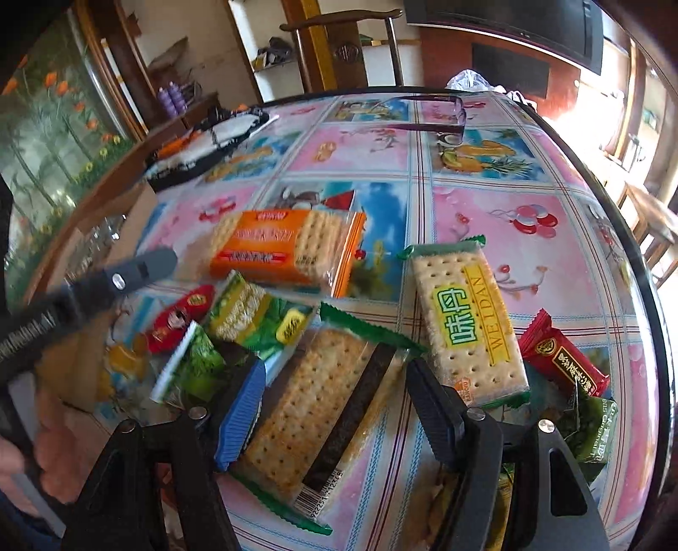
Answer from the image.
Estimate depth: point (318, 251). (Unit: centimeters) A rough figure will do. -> 16 centimeters.
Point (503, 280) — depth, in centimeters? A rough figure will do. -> 14 centimeters.
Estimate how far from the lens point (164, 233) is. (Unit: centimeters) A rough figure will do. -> 25 centimeters.
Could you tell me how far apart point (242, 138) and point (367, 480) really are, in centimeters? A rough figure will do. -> 44 centimeters.
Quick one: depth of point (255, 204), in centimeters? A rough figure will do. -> 23 centimeters.
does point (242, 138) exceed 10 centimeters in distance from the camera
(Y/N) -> Y.
